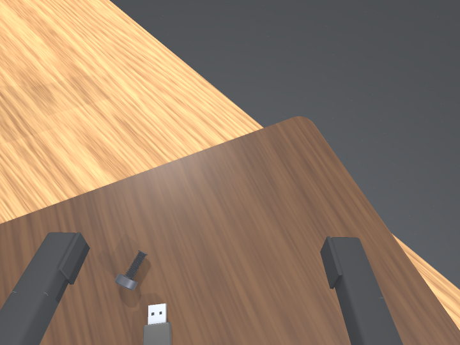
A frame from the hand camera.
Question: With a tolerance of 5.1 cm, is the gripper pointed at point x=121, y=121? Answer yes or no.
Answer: no

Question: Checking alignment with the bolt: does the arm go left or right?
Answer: left

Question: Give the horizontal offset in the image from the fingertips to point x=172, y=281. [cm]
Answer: 3.3 to the left

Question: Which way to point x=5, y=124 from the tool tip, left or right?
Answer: left

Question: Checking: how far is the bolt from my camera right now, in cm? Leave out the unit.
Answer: 19.1

